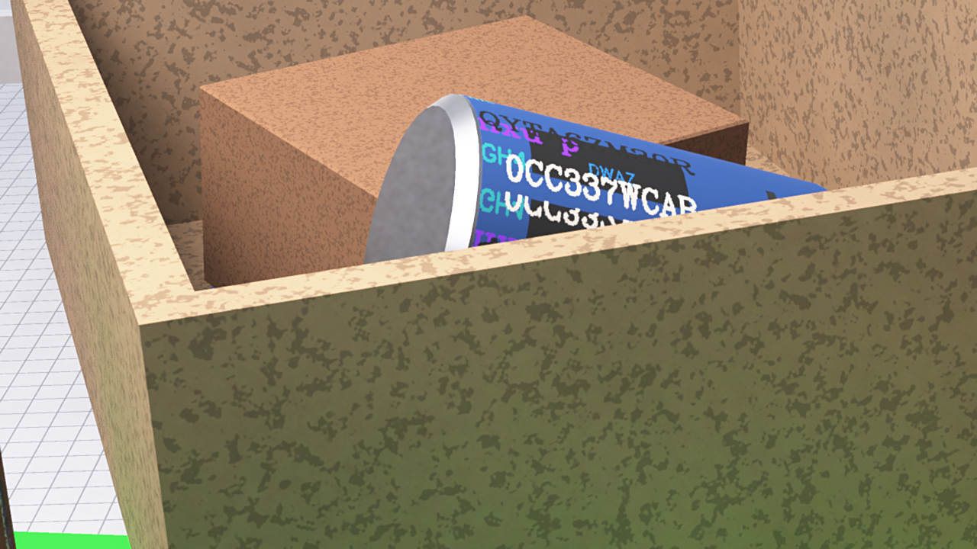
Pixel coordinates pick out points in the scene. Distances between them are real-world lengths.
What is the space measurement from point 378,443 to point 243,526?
3.5 centimetres

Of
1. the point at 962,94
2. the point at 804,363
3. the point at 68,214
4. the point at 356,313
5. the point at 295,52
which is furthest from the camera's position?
the point at 295,52

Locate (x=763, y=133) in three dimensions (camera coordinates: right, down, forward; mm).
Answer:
(111, -57, 900)

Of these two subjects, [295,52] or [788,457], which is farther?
[295,52]

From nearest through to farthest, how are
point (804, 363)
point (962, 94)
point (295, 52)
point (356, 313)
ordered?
point (356, 313) → point (804, 363) → point (962, 94) → point (295, 52)

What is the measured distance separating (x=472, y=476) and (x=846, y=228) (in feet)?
0.335

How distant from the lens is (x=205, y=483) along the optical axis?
0.487 meters

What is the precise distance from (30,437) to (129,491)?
0.121m

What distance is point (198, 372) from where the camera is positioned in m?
0.477

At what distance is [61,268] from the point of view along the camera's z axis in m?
0.777

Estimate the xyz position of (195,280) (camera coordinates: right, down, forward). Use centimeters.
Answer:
(-10.7, 0.2, 81.5)

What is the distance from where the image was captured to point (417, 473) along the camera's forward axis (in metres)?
0.500

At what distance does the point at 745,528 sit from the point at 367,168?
0.543ft

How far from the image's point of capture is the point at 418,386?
492 mm

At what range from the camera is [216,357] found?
47.7cm

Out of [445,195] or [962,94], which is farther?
[962,94]

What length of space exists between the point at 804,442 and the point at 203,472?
14.2cm

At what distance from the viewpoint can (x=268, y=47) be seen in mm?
858

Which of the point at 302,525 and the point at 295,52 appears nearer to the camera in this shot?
the point at 302,525

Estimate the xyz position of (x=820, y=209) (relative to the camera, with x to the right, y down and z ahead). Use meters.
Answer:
(0.076, -0.015, 0.508)

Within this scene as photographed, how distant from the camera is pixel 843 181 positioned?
0.828m

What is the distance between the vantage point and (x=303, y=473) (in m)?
0.492

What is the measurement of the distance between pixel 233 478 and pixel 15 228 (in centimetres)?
42.8
